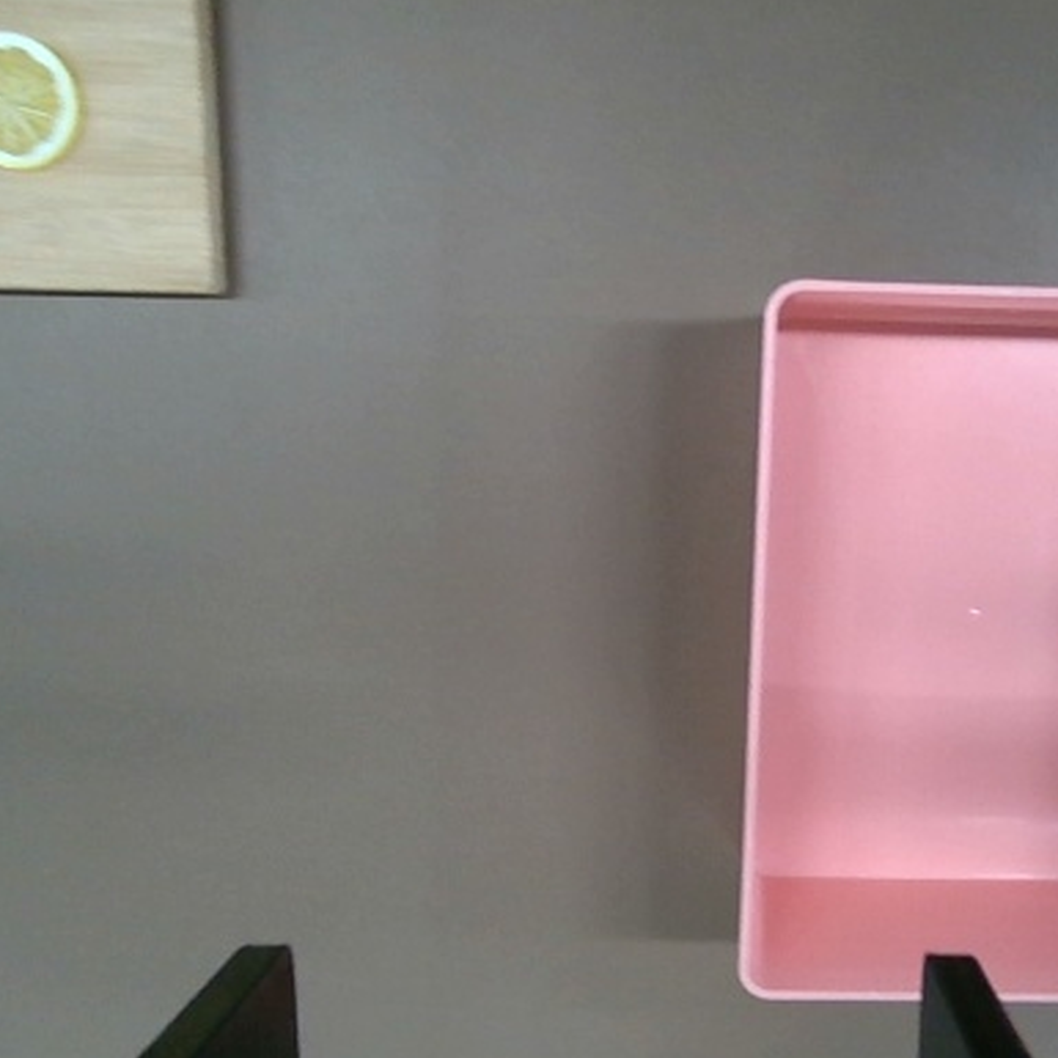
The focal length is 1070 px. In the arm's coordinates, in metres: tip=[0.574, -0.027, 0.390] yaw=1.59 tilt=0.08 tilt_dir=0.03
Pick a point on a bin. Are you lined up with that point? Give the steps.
Bin: at (1040, 652)
Spot straight below the gripper: (659, 558)
Gap right in the picture: about 0.201 m
Gap up in the picture: about -0.053 m
Picture right, in the arm's axes = (cos(yaw), sin(yaw)) = (cos(1.59), sin(1.59)) = (-0.019, 1.000)
Picture up, in the arm's axes = (-sin(yaw), cos(yaw)) = (-1.000, -0.019)
Move = gap right * picture right + gap up * picture up = 0.201 * (-0.019, 1.000) + (-0.053) * (-1.000, -0.019) = (0.049, 0.202) m
New position = tip + move = (0.574, -0.027) + (0.049, 0.202) = (0.623, 0.175) m
Distance to move = sqrt(0.049^2 + 0.202^2) = 0.208 m
Lined up (within 0.02 m)? 0.208 >= 0.02, so no
